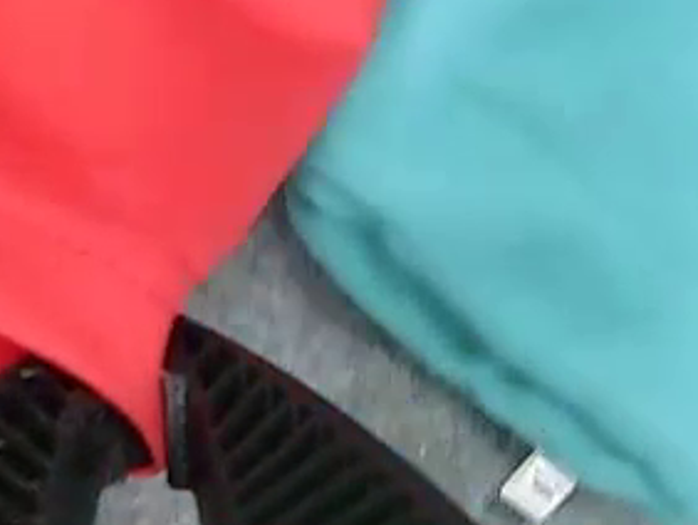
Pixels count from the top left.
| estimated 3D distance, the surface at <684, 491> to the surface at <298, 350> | 10 centimeters |
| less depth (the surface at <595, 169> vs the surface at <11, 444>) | the surface at <11, 444> |
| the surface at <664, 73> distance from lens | 26 centimeters |
